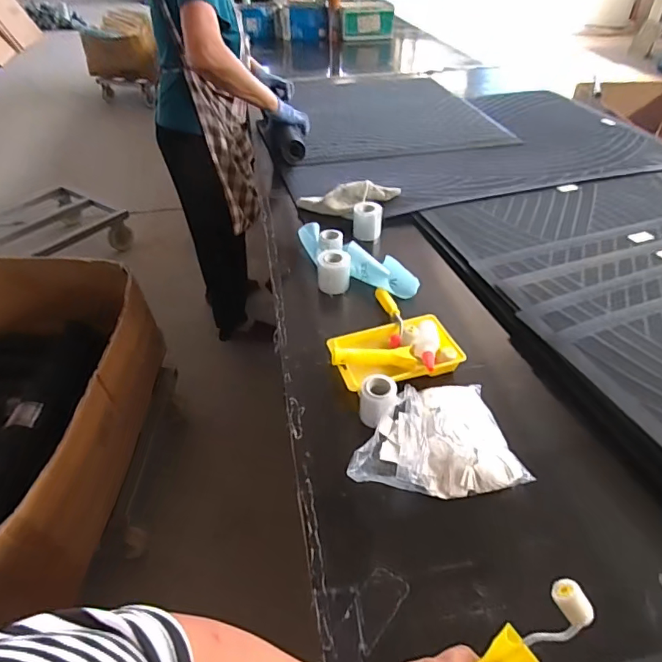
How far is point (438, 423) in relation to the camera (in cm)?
64.1

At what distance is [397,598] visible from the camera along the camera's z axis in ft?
1.74

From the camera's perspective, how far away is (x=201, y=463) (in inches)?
64.12

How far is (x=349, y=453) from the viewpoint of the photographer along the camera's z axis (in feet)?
2.16

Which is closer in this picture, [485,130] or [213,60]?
[213,60]

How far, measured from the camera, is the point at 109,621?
297 mm

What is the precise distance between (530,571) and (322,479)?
0.27 metres

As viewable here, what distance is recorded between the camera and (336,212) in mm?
1155

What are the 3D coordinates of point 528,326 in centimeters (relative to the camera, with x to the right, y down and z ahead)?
(35.3, -0.8, 83.8)

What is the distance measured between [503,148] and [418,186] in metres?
0.36

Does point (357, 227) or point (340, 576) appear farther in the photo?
point (357, 227)

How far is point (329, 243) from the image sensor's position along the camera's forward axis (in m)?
1.01

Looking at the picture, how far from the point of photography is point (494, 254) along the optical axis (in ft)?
3.41

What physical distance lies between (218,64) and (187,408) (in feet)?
3.64

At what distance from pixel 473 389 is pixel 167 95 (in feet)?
4.47

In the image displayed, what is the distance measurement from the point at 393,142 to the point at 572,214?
616mm

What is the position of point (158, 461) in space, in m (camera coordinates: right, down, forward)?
(-0.590, 0.444, 1.596)

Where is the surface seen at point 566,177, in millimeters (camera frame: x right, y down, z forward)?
(664, -431, 1316)

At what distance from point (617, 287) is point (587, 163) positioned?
66.4 centimetres

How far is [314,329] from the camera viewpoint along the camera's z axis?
85.9 cm

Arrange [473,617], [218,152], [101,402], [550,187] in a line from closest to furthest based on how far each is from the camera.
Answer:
[473,617], [101,402], [550,187], [218,152]

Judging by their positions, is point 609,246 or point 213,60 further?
point 213,60

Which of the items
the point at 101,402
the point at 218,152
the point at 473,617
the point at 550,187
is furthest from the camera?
the point at 218,152
